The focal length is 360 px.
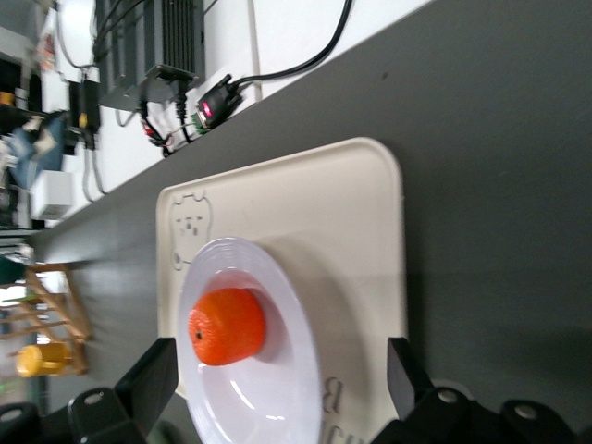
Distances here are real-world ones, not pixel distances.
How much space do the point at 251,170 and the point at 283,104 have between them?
71 mm

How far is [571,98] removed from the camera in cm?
17.5

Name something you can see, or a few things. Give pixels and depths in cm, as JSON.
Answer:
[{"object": "plate", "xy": [277, 399], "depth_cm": 32.9}, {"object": "tray", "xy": [361, 240], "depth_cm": 26.2}]

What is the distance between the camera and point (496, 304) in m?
0.198

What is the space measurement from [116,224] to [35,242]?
87.9 cm

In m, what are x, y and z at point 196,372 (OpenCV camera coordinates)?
(-0.121, 0.176, 0.422)

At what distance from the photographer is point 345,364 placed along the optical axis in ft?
0.890

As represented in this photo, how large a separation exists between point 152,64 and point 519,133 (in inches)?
15.73

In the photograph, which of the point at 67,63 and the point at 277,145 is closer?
the point at 277,145

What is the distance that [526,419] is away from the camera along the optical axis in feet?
0.301

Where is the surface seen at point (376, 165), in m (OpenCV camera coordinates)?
(0.054, -0.041, 0.252)

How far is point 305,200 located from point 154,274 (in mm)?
333

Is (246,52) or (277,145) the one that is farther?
(246,52)

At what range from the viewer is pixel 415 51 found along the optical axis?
0.775 ft

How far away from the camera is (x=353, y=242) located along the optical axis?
10.48 inches

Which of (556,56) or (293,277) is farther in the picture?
(293,277)

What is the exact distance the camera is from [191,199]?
0.448 meters

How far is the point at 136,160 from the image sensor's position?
616 mm
